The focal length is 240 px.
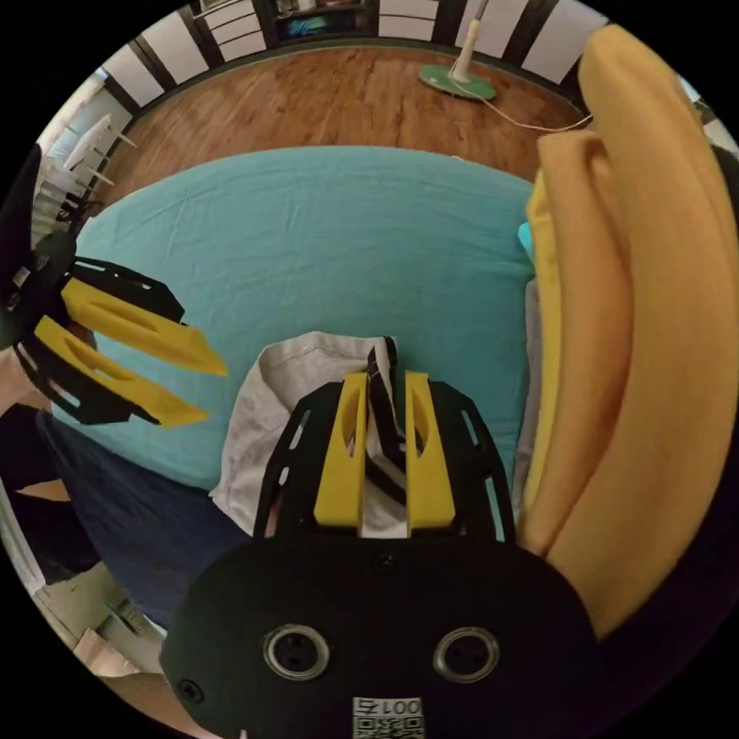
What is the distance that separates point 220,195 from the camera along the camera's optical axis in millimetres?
228

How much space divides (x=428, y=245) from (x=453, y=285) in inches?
2.03

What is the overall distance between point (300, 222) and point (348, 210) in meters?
0.06

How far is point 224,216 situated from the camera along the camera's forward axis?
230 millimetres

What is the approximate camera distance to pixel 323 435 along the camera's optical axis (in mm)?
82

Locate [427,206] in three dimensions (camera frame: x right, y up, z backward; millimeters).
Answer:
(63, 185, -227)

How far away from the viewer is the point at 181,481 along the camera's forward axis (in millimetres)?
247

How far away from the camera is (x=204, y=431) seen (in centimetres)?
24.5

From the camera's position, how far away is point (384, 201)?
227 millimetres

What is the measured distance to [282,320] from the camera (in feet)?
0.78

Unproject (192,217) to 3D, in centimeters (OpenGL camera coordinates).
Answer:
(-24.0, 20.6, -23.0)

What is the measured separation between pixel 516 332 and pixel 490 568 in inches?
10.28

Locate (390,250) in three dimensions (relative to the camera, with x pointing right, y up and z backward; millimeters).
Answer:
(21, 125, -232)

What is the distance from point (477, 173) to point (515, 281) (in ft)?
0.50

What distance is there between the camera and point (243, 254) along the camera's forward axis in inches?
9.16

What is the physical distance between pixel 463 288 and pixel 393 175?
0.16 metres

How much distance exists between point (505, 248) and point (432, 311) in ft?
0.41

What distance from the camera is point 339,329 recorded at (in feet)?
0.78
